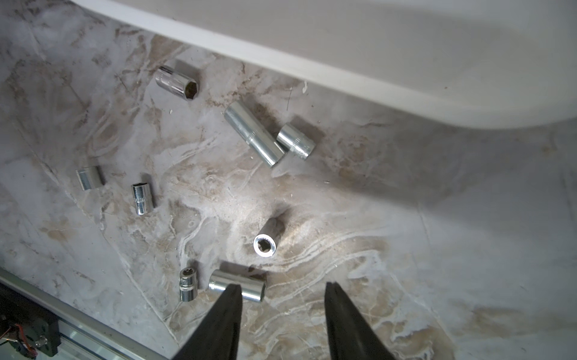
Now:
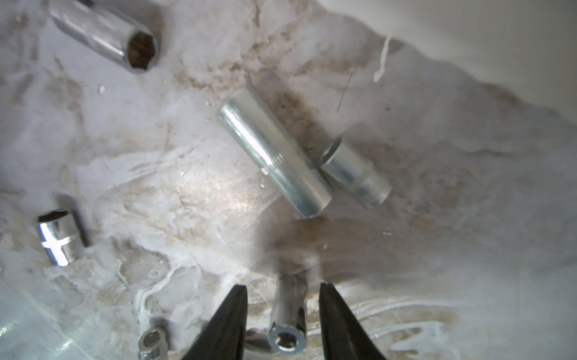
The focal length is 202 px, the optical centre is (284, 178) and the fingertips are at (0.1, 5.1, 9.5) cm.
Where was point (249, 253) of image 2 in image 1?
[247, 203]
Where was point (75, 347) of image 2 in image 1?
[138, 290]
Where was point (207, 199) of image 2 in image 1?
[222, 169]
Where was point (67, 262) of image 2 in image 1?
[143, 213]
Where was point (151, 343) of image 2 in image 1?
[188, 274]
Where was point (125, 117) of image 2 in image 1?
[181, 125]
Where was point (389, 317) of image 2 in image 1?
[341, 249]
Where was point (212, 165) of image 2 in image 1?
[224, 147]
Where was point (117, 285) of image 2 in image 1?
[169, 235]
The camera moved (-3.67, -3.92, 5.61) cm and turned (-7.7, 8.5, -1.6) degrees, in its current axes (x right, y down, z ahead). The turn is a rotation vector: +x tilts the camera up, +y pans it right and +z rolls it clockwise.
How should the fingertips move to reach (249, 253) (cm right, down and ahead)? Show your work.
Same point in image 1: (247, 203)
Lens distortion: small
Corrected for the turn = (247, 203) rotated by (7.7, -8.5, 1.6) degrees = (215, 175)
Parallax in y = 175 - 253 = -78 px
Pixels from centre = 175 - 178 = -3 px
Depth = (focal length * move down - pixels from centre * move ahead) / parallax = (202 * (-3.92) - (-3) * 5.61) / (-78) = (-791.84 - (-16.83)) / (-78) = -775.01 / (-78) = 9.9 cm
Right of the camera: about -1.7 cm
Down from the camera: about 3.4 cm
From the fingertips = (right, down, depth) - fingertips = (-1.7, 3.4, 9.9) - (0.1, 5.1, 9.5) = (-1.8, -1.7, 0.4) cm
Between the fingers? maybe
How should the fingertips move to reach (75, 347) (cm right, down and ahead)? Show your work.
Same point in image 1: (138, 290)
Lens distortion: small
Corrected for the turn = (138, 290) rotated by (7.7, -8.5, 1.6) degrees = (96, 264)
Parallax in y = 264 - 347 = -83 px
Pixels from centre = 264 - 178 = 86 px
Depth = (focal length * move down - pixels from centre * move ahead) / parallax = (202 * (-3.92) - 86 * 5.61) / (-83) = (-791.84 - 482.46) / (-83) = -1274.3 / (-83) = 15.4 cm
Right of the camera: about -15.9 cm
Down from the camera: about 12.0 cm
From the fingertips = (right, down, depth) - fingertips = (-15.9, 12.0, 15.4) - (0.1, 5.1, 9.5) = (-16.0, 6.9, 5.9) cm
Between the fingers? no
